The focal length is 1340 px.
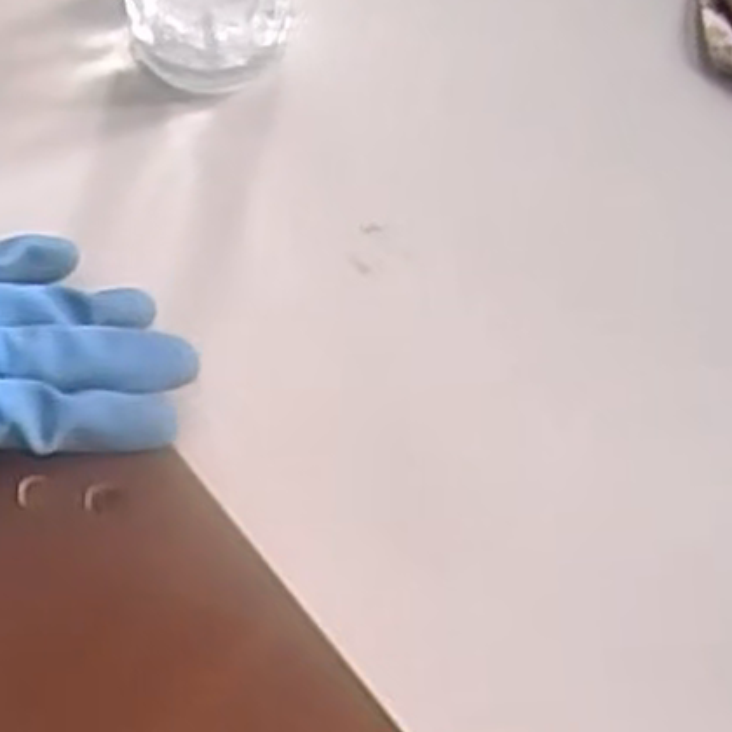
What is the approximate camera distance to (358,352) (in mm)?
525

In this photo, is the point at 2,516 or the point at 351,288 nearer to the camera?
the point at 2,516

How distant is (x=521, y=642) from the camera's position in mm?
498

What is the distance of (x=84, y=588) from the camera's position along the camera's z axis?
1.551 feet

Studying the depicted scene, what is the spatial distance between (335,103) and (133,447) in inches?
6.75

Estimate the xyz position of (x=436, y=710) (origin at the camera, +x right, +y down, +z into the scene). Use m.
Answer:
(0.025, 0.124, 0.493)

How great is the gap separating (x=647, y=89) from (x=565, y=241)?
0.266 feet

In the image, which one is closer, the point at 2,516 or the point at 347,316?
the point at 2,516

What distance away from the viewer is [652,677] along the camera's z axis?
0.49 metres

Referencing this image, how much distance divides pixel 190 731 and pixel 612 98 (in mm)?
306

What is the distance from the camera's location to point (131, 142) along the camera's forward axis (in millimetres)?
537

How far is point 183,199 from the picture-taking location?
530mm

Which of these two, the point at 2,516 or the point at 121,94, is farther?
the point at 121,94

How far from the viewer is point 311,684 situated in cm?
46.5

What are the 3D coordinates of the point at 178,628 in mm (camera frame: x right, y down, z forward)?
(-66, 92, 468)

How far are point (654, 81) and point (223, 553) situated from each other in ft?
0.89

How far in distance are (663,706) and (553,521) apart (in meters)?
0.07

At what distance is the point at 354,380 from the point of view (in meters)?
0.52

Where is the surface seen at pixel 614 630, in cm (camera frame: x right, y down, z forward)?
(8.9, 9.5, 49.7)

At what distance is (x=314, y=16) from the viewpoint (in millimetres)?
563

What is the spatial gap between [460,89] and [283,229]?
0.10 meters
